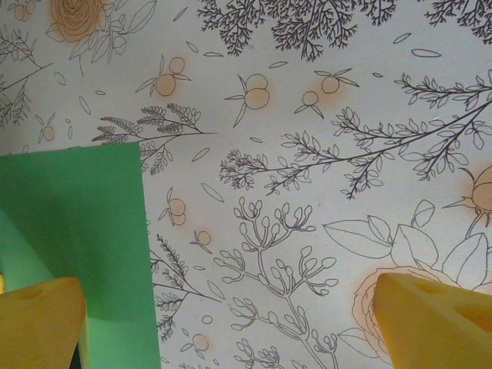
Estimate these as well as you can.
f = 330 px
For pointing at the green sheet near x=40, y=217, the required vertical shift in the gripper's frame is down.
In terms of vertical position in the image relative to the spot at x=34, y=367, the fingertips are further up.
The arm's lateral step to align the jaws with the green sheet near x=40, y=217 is 12 cm to the left.
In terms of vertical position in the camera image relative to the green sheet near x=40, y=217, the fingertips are further down.
